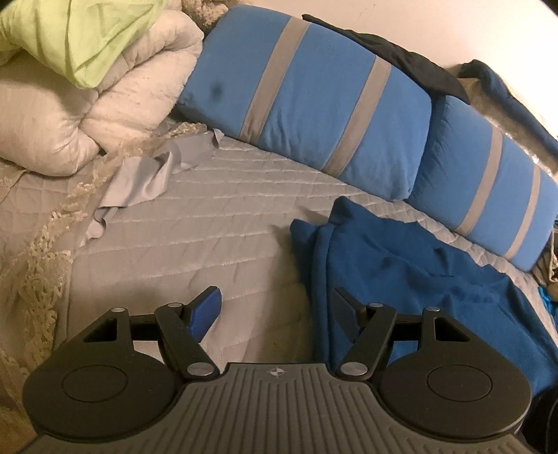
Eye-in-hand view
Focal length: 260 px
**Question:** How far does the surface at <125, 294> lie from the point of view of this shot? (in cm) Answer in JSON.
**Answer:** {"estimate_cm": 18.4}

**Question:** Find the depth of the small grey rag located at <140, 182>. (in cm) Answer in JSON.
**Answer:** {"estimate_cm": 28.2}

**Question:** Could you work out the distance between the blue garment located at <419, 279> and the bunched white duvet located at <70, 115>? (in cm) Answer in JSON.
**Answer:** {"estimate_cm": 46.1}

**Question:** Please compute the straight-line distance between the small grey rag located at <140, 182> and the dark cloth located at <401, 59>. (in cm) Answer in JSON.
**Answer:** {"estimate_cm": 57.2}

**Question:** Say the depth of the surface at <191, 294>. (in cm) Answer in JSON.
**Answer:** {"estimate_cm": 21.0}

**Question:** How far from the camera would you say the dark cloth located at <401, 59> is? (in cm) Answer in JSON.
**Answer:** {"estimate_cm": 43.2}

